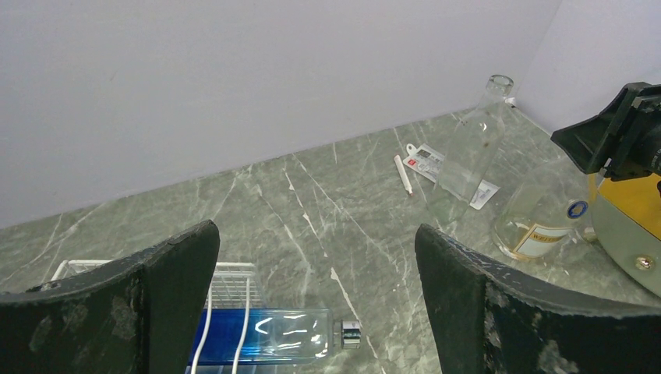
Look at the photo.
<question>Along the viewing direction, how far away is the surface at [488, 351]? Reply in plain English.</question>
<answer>From the viewpoint of this photo, the surface at [488, 351] is 8.2 centimeters away.</answer>
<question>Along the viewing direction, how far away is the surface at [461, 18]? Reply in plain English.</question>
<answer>From the viewpoint of this photo, the surface at [461, 18] is 64.4 centimeters away.</answer>
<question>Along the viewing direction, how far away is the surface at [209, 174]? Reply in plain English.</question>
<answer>From the viewpoint of this photo, the surface at [209, 174] is 64.8 centimeters away.</answer>
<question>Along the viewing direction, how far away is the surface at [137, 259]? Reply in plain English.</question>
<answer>From the viewpoint of this photo, the surface at [137, 259] is 9.6 centimeters away.</answer>
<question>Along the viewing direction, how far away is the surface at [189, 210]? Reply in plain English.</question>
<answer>From the viewpoint of this photo, the surface at [189, 210] is 58.5 centimeters away.</answer>
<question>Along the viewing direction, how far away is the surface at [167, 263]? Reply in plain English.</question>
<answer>From the viewpoint of this photo, the surface at [167, 263] is 10.0 centimeters away.</answer>
